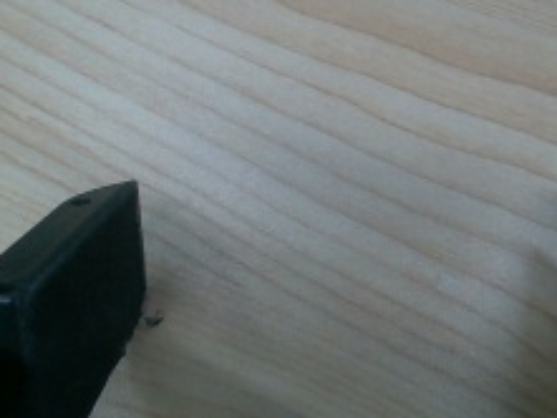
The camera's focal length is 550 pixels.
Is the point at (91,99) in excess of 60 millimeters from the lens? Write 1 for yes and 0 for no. 1
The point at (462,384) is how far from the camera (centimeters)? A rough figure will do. 10 centimeters
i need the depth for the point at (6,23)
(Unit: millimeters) 137 millimeters
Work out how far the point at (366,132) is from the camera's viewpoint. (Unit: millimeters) 118 millimeters
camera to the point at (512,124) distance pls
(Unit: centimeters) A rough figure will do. 12 centimeters
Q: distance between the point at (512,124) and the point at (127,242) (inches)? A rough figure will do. 3 inches
